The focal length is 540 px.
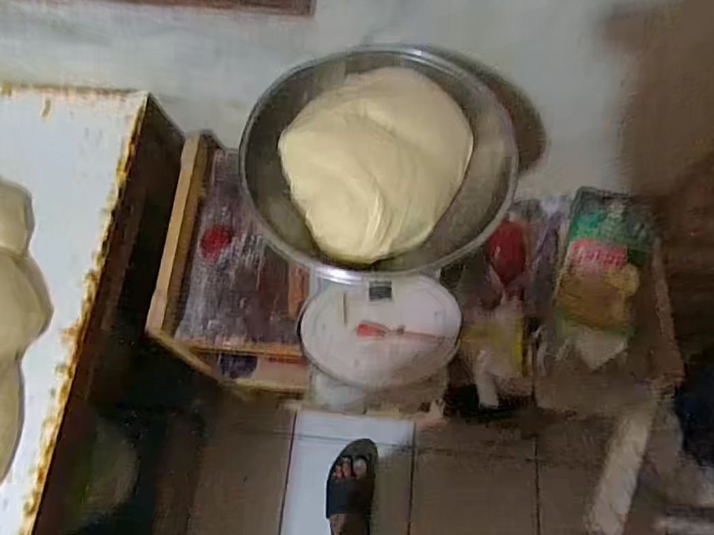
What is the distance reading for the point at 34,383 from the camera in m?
0.63

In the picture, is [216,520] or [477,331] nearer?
[477,331]

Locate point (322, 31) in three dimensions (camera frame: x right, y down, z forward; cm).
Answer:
(-4.0, -26.9, 61.8)

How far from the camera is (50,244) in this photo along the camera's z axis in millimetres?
677

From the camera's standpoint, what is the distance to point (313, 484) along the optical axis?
131.6 cm

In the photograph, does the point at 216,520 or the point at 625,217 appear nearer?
the point at 625,217

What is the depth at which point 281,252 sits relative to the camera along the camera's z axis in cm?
47.4

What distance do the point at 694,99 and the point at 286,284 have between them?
596mm

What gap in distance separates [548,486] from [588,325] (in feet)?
2.10

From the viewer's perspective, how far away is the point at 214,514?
1240mm

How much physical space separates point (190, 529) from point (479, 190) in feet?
3.51

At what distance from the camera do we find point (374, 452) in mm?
1314

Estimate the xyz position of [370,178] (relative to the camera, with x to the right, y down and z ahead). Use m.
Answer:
(0.011, -0.075, 0.455)

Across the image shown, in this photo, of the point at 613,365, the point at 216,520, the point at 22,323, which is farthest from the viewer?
the point at 216,520

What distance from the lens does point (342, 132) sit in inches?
18.33

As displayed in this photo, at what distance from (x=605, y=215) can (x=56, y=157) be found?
785mm

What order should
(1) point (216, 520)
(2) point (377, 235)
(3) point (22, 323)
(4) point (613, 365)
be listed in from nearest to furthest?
(2) point (377, 235) → (3) point (22, 323) → (4) point (613, 365) → (1) point (216, 520)

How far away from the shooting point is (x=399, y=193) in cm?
46.1

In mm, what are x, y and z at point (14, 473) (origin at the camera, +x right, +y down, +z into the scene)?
(-371, 223, 588)

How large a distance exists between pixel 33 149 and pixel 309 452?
35.79 inches

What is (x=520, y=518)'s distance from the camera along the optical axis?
1.27 metres

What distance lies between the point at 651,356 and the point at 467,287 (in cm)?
28.1

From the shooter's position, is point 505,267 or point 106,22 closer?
point 106,22
